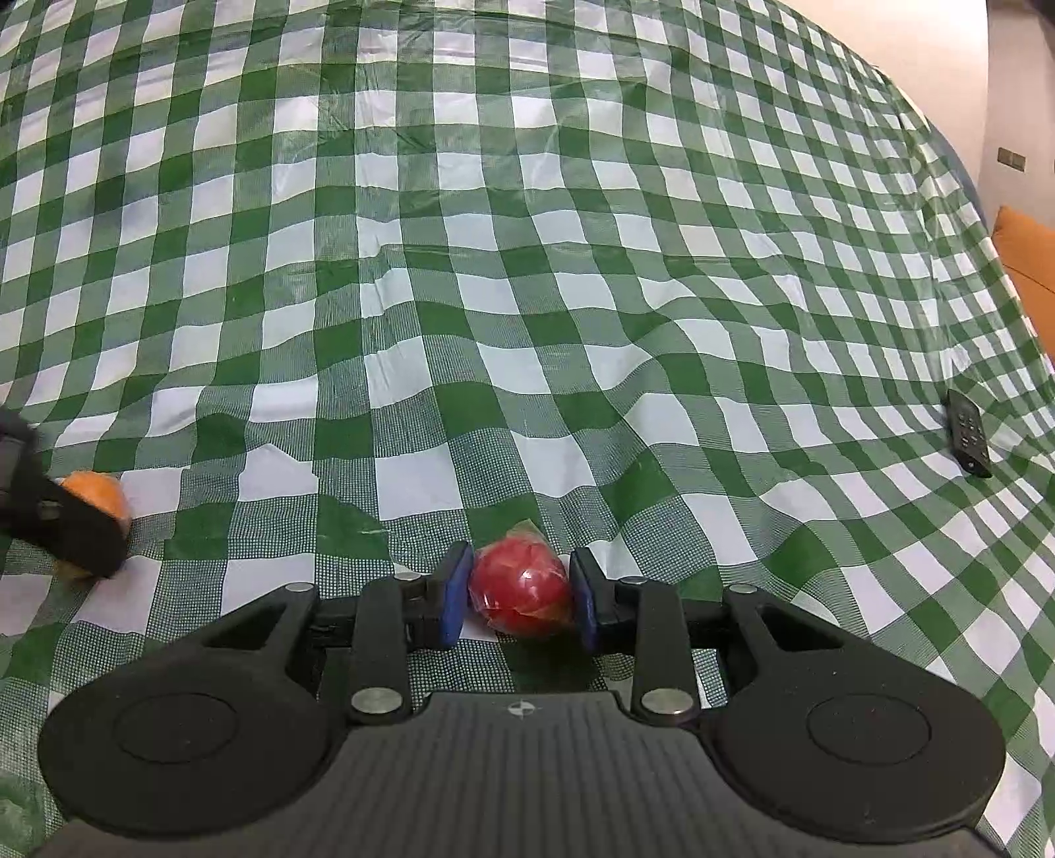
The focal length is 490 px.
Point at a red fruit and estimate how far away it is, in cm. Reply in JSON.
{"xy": [518, 585], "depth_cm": 12.1}
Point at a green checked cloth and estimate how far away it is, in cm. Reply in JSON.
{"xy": [371, 284], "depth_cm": 26.9}
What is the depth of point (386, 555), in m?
0.150
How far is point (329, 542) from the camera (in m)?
0.151
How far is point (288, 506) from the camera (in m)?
0.156
